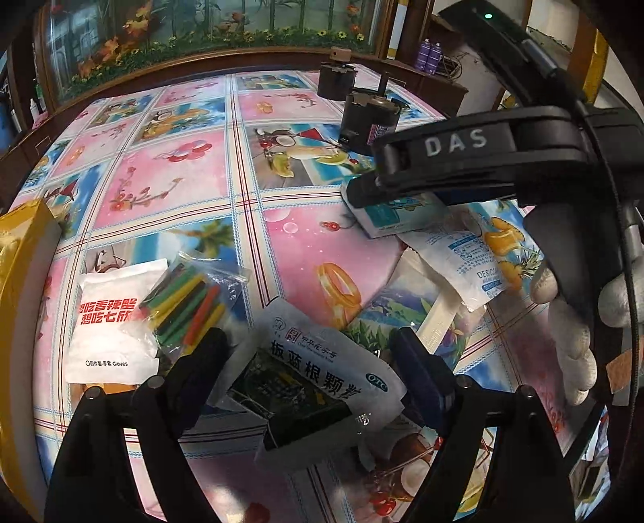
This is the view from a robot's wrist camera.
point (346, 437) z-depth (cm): 8.9
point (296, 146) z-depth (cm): 23.3
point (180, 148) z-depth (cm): 22.0
